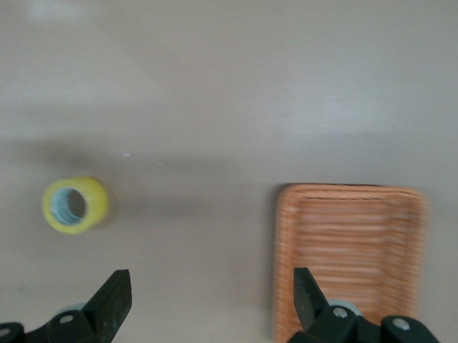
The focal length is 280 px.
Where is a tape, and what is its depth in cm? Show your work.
Position in the image: (74, 203)
Edges: (70, 179), (80, 233)
Size in pixels = √((80 − 70)² + (233 − 179)²) = 55 px
Real size ≈ 10.0 cm
Depth = focal length × real size ÷ size in pixels = 280 × 10.0 ÷ 55 = 50.9 cm
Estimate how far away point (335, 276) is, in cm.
53.7
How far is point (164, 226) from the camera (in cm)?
55.5
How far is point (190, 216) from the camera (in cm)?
54.9
